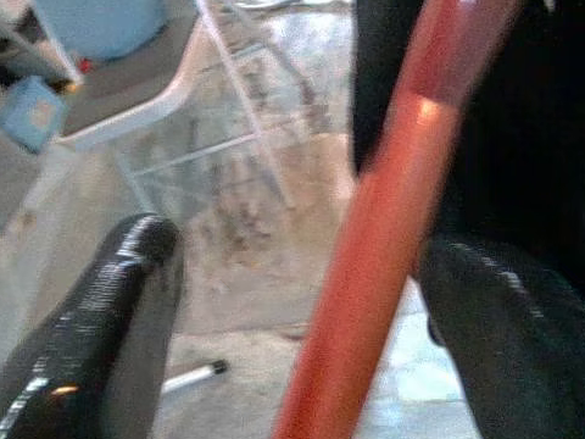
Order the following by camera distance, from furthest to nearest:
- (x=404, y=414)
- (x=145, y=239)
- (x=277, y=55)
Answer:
1. (x=277, y=55)
2. (x=404, y=414)
3. (x=145, y=239)

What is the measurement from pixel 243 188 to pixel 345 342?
3.837 feet

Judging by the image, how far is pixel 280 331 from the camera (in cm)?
98.8

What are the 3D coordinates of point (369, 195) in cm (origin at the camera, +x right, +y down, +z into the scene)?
(1.3, -0.4, 8.2)

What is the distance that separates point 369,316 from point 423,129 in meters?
0.031

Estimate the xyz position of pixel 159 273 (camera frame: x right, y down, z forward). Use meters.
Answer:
(-0.022, 0.009, 0.082)

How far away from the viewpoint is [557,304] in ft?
0.229

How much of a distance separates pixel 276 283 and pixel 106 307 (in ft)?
3.250

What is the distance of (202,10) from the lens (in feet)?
3.189

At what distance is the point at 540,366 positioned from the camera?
2.62 inches

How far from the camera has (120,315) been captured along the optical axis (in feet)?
0.216

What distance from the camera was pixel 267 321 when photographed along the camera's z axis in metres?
1.015

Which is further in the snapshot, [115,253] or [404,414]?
[404,414]

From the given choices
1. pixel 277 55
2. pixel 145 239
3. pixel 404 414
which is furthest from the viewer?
pixel 277 55

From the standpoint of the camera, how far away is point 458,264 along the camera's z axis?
0.089m

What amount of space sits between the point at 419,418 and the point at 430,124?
819mm

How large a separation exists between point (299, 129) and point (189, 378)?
2.068 feet

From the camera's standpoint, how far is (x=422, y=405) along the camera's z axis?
812 mm

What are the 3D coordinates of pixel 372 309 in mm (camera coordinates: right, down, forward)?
(12, 14, 76)

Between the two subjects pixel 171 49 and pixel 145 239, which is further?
pixel 171 49

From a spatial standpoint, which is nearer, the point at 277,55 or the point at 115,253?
the point at 115,253

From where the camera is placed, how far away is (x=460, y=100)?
0.269 feet
